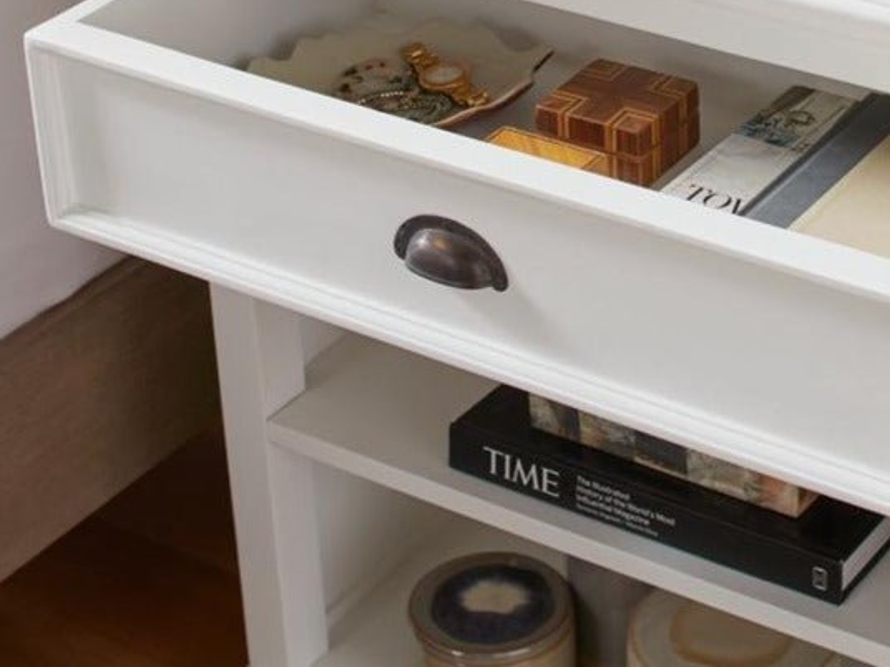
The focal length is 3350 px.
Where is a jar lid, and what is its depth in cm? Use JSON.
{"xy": [490, 609], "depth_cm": 233.4}
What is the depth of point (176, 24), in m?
2.074
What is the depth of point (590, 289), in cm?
184.9
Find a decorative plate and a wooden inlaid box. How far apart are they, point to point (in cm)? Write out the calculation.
Decorative plate: pixel (389, 67), depth: about 213.5 cm
Wooden inlaid box: pixel (625, 116), depth: about 200.3 cm
Difference in the image plane: about 15.1 cm
Depth difference = 213.5 - 200.3 = 13.2 cm
Distance = sqrt(difference in the image plane^2 + depth difference^2) = sqrt(15.1^2 + 13.2^2) = 20.1 cm
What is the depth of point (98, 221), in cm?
205.3
